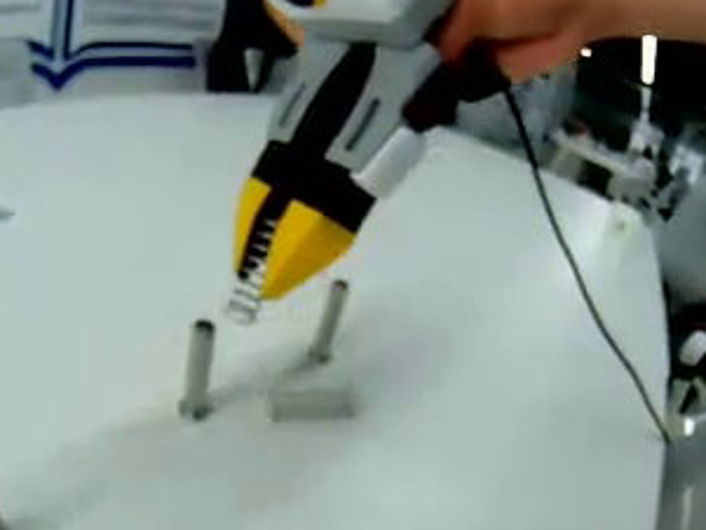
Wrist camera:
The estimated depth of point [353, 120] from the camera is 8.2 inches.
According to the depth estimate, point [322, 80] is 9.0 inches from the camera.
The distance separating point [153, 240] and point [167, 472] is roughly 10.3 inches.
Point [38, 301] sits 11.7 inches from the camera.
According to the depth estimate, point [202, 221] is 19.1 inches from the camera.
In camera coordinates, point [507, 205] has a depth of 37.0 inches.
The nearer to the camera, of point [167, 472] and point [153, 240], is point [167, 472].
